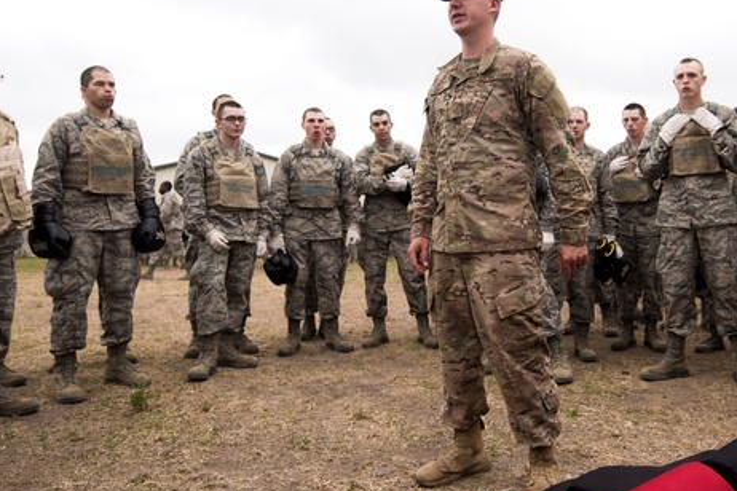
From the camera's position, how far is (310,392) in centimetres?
638

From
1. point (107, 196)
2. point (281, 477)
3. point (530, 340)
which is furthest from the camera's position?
point (107, 196)

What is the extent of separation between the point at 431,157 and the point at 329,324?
15.4 feet

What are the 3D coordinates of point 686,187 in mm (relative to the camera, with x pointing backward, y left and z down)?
(-6100, -3085, -559)

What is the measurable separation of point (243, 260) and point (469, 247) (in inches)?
185

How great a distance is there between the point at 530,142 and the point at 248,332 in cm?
702

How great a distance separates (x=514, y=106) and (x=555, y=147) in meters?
0.35

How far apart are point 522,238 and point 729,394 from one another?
3.21 m

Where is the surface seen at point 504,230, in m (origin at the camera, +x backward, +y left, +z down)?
(-3.65, -0.77, -0.09)

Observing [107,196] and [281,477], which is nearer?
[281,477]

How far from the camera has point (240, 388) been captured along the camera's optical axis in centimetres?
672

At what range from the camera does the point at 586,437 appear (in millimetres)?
4603

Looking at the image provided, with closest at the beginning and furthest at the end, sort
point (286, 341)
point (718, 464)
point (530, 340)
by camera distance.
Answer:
point (718, 464) < point (530, 340) < point (286, 341)

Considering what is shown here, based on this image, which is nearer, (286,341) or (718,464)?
(718,464)

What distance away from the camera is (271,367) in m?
7.66

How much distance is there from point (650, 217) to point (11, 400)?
6695mm

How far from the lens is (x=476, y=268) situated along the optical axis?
3.72m

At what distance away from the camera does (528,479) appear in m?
3.74

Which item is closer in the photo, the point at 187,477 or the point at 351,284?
the point at 187,477

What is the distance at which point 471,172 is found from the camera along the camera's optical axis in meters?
3.78

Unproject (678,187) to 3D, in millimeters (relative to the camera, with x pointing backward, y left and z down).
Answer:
(-6181, -3043, -566)

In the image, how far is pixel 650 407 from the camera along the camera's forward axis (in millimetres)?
5263

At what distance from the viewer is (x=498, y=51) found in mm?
3795
